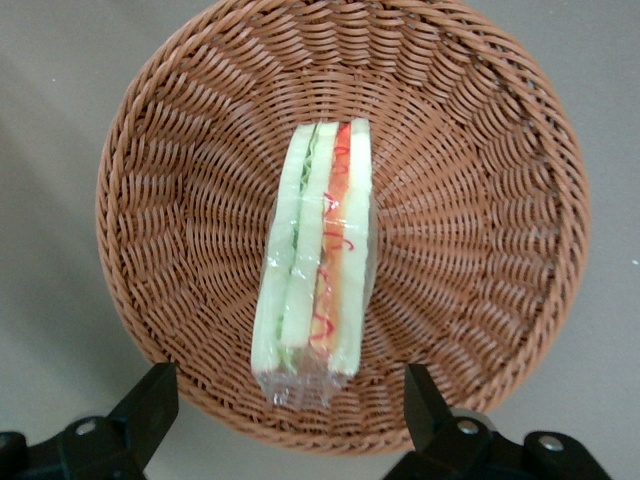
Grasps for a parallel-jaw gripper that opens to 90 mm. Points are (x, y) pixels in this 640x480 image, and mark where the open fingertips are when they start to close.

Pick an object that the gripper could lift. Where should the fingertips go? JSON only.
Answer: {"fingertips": [[248, 254], [389, 296]]}

